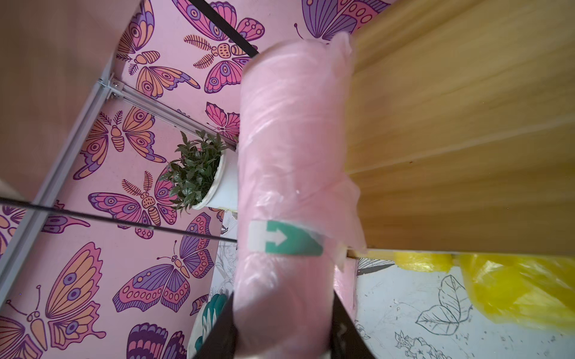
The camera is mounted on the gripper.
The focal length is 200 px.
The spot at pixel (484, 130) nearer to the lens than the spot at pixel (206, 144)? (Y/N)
Y
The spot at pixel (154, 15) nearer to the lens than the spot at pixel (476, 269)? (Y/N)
N
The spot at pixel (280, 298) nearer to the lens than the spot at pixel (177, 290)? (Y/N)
Y
